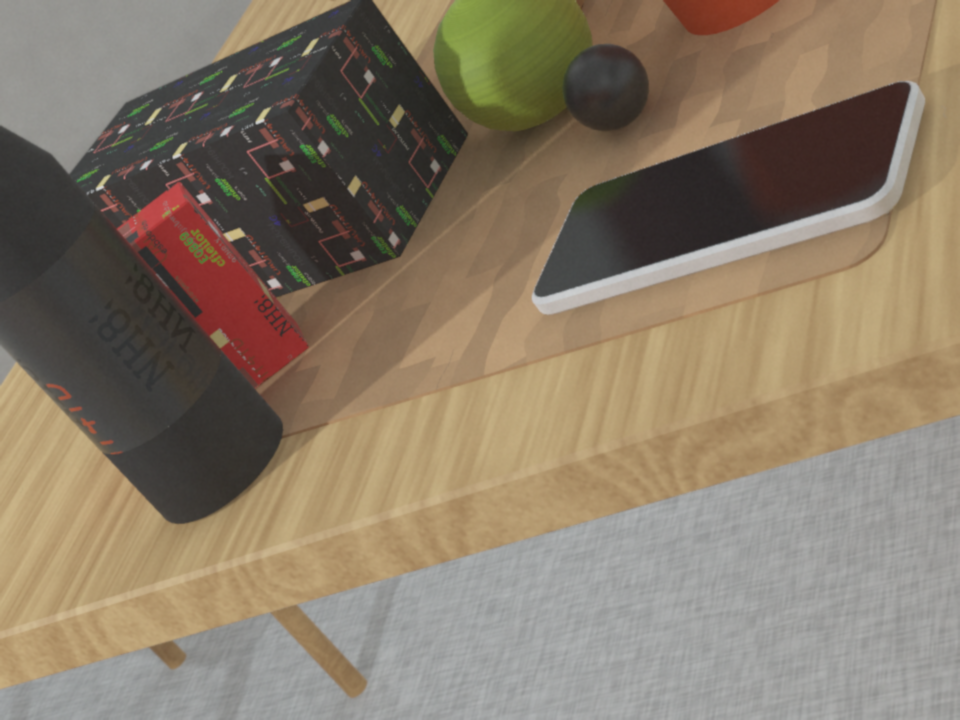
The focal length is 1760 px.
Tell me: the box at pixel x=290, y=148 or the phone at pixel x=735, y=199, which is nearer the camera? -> The phone
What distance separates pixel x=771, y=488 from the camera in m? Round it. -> 1.88 metres
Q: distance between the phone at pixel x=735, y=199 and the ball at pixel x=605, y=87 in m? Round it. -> 0.11 metres
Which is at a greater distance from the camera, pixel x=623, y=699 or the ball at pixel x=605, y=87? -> Pixel x=623, y=699
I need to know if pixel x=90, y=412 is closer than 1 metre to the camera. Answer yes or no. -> Yes
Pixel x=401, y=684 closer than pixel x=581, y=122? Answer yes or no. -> No
